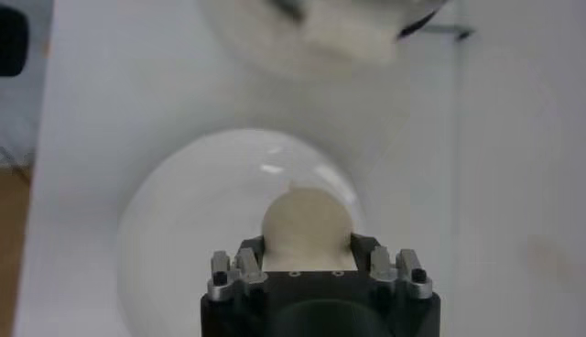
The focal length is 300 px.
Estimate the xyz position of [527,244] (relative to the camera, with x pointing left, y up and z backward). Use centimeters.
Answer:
(-44.3, -13.3, -56.9)

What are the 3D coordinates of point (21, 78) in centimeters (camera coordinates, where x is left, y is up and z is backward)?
(67.8, 23.7, -74.1)

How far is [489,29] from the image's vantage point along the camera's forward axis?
55.9 cm

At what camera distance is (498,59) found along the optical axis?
1.845 ft

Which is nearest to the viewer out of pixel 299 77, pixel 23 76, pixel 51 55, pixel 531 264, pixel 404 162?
pixel 51 55

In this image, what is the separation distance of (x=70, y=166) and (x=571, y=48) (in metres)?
0.91

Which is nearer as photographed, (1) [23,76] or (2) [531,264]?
(2) [531,264]

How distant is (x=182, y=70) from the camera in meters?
0.38

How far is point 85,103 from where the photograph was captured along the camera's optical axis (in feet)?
1.11

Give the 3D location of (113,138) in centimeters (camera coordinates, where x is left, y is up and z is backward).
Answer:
(21.1, 4.1, -34.7)

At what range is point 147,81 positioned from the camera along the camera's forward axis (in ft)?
1.19

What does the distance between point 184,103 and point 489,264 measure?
568 millimetres

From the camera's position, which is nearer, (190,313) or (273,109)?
(190,313)

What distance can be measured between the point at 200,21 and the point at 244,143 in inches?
6.69

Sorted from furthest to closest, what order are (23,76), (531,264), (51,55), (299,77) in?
(23,76) > (531,264) > (299,77) > (51,55)

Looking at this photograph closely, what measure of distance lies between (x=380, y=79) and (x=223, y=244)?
341 mm

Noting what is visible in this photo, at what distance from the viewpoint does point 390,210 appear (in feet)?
1.54

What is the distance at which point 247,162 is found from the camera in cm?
38.6

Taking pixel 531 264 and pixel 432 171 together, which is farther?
pixel 531 264

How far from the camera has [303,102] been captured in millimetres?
430

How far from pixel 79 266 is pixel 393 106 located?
472 mm

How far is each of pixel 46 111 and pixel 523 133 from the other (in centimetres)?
75.4

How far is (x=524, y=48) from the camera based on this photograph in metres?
0.58
